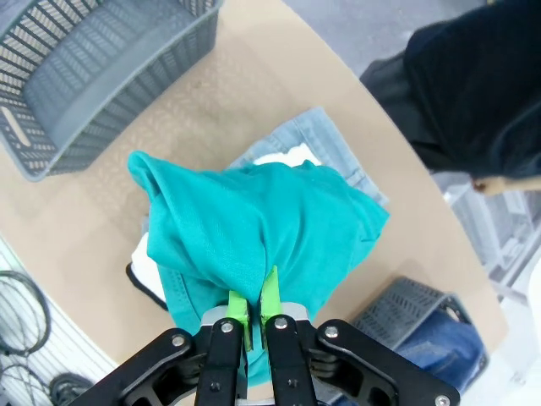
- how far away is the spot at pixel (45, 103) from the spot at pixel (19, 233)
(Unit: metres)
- It's about 0.214 metres.
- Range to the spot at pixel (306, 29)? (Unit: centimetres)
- That's 41.5 centimetres.
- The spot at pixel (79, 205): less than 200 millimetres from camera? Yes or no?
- No.
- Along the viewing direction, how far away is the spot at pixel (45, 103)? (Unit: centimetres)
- I'd estimate 36.9 centimetres.
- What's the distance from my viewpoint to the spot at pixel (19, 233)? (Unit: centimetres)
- I'd estimate 38.6 centimetres.
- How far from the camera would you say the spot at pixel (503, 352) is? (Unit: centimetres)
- 127.2 centimetres or so.
